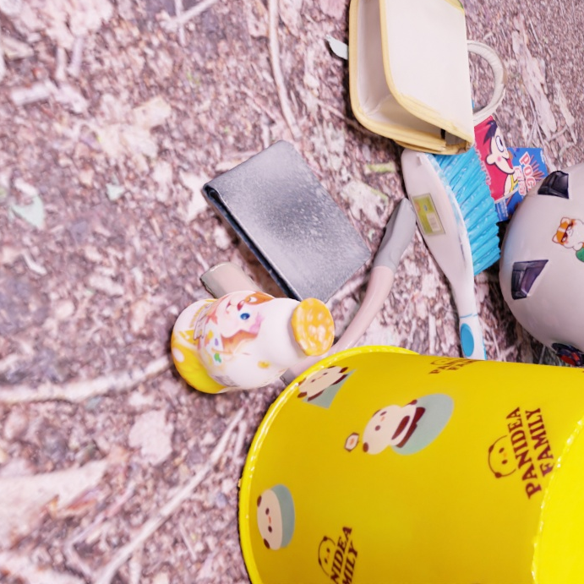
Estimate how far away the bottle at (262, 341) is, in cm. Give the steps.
Edge pixels: (171, 356), (332, 317)
Actual size across the view ≈ 10.5 cm
Apparent size = √((332 - 171)² + (356 - 317)²) = 166 px
Focal length ≈ 780 px
Distance = focal length · actual size / apparent size = 780 · 10.5 / 166 = 49.3 cm
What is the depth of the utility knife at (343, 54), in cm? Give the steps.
Edge pixels: (325, 40), (472, 108)
Actual size across the view ≈ 16.2 cm
Apparent size = √((472 - 325)² + (108 - 40)²) = 162 px
Distance = focal length · actual size / apparent size = 780 · 16.2 / 162 = 78.0 cm
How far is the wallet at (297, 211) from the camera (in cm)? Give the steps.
Edge pixels: (240, 163), (342, 288)
Actual size across the view ≈ 12.1 cm
Apparent size = √((342 - 240)² + (288 - 163)²) = 161 px
Distance = focal length · actual size / apparent size = 780 · 12.1 / 161 = 58.6 cm
